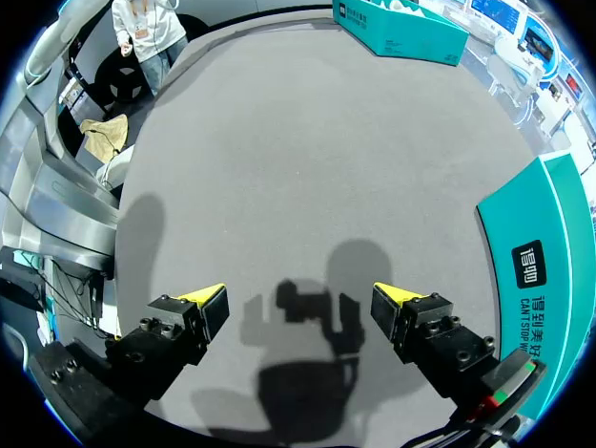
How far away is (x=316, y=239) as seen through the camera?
228mm

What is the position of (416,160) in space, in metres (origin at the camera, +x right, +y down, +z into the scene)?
(0.169, -0.088, 0.243)

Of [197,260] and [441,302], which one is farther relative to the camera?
[197,260]

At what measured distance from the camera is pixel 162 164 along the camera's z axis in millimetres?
297

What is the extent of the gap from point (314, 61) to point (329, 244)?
0.399m

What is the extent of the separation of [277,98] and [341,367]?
16.23 inches

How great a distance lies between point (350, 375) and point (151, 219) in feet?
1.174

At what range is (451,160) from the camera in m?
0.237

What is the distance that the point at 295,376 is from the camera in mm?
182

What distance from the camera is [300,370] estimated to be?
0.184 meters

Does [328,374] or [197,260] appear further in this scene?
[197,260]

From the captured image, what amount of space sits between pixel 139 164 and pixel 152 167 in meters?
0.054

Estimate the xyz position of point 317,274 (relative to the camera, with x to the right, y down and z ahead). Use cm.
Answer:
(2.1, 5.6, 21.6)

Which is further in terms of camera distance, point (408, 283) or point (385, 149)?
point (385, 149)

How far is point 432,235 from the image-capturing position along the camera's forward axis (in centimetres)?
21.1

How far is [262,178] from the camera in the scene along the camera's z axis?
0.855ft

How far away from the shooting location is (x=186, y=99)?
1.162ft

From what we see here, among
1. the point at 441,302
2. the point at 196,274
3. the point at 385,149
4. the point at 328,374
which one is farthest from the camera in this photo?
the point at 385,149

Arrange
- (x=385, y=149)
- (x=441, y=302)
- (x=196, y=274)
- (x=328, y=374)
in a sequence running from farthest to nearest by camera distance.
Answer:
(x=385, y=149) → (x=196, y=274) → (x=328, y=374) → (x=441, y=302)

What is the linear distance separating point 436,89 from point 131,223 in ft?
2.184

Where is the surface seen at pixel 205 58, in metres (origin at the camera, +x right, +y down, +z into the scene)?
(-0.298, -0.518, 0.428)

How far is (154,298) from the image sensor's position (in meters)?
0.227

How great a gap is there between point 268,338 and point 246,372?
57mm
